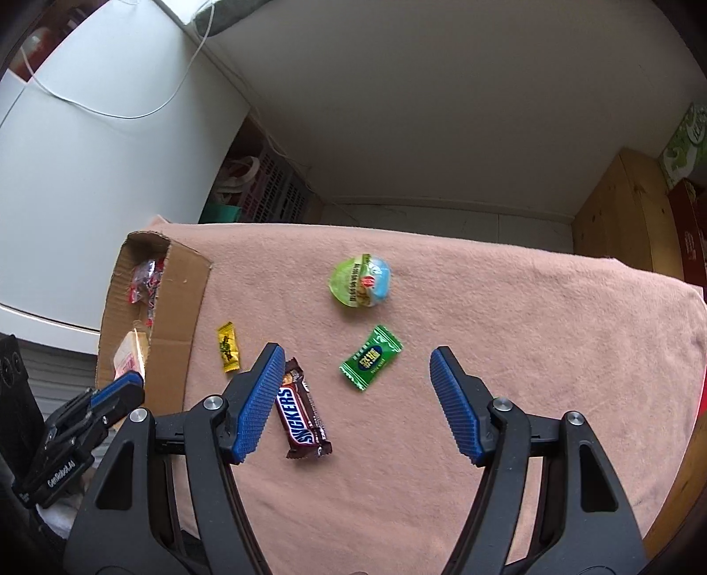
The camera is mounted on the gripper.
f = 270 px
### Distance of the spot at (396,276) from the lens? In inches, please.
about 8.2 in

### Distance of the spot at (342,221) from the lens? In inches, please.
about 41.6 in

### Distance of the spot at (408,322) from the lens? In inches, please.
about 7.8 in

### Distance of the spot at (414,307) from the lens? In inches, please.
about 7.8 in

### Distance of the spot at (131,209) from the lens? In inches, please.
about 14.1 in

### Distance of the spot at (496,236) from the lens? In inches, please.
about 33.7 in

